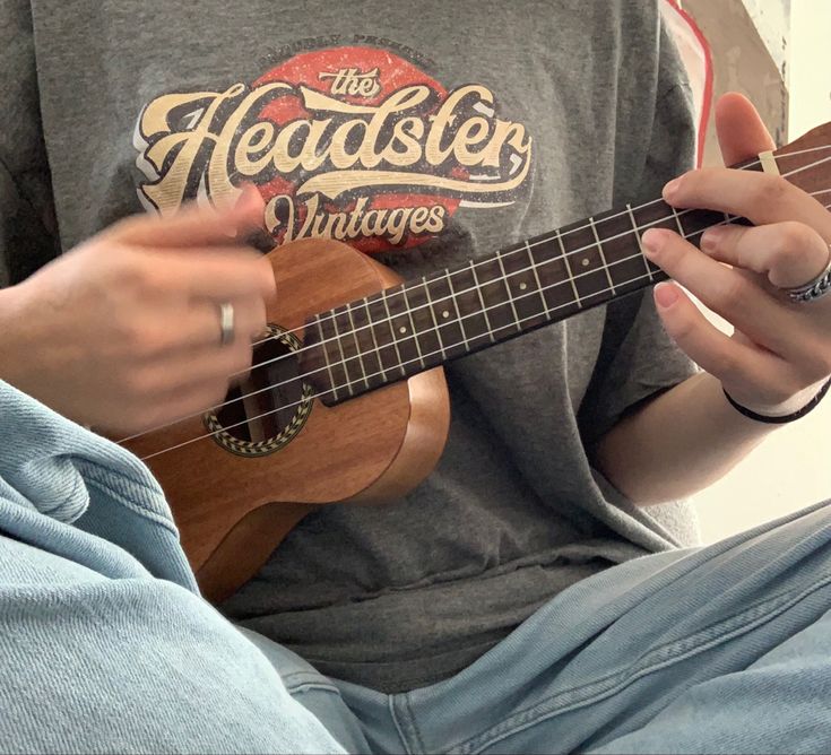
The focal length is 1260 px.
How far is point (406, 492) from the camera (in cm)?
59.4
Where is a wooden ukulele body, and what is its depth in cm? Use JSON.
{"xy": [314, 457], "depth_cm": 58.7}
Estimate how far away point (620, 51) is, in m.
0.615
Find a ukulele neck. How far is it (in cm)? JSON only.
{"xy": [491, 300], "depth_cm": 55.8}
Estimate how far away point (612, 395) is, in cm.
64.7
